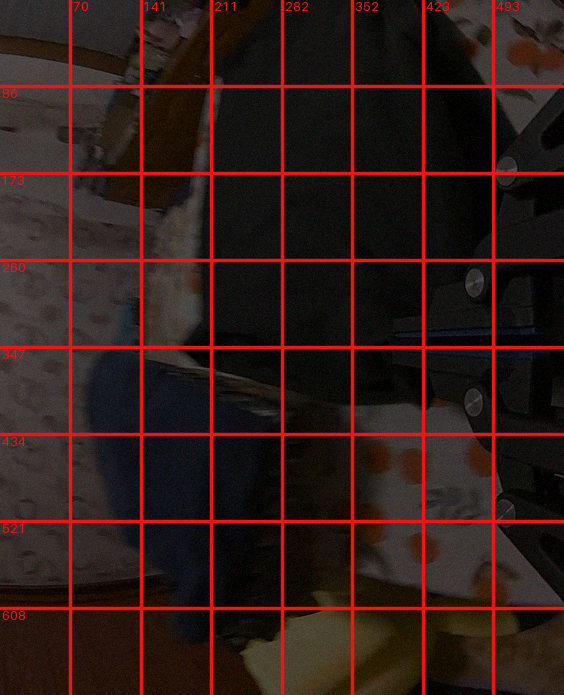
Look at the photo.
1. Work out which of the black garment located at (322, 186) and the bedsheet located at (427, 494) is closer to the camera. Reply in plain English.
Of the black garment located at (322, 186) and the bedsheet located at (427, 494), nearest the camera position is the bedsheet.
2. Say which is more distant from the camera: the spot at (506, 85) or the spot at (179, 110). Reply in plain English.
Measured from the camera, the farther of the spot at (506, 85) and the spot at (179, 110) is the spot at (179, 110).
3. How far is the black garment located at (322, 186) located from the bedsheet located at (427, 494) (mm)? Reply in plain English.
The estimated distance from the bedsheet located at (427, 494) to the black garment located at (322, 186) is 190 mm.
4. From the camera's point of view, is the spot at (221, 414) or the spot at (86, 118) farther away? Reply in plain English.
Of the spot at (86, 118) and the spot at (221, 414), the more remote from the camera is the spot at (86, 118).
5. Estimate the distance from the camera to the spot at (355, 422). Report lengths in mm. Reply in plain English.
The distance between the lens and the spot at (355, 422) is 209 mm.
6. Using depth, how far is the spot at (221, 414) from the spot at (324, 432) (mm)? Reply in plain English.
Going straight from the spot at (221, 414) to the spot at (324, 432) covers 67 mm.
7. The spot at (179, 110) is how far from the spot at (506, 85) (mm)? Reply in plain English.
From the spot at (506, 85) to the spot at (179, 110) it is 1751 mm.
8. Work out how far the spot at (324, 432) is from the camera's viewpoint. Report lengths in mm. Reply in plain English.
The spot at (324, 432) appears at a camera distance of 224 mm.
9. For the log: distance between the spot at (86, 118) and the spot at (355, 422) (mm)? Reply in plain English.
In the real scene, the spot at (86, 118) and the spot at (355, 422) are separated by 2423 mm, point to point.
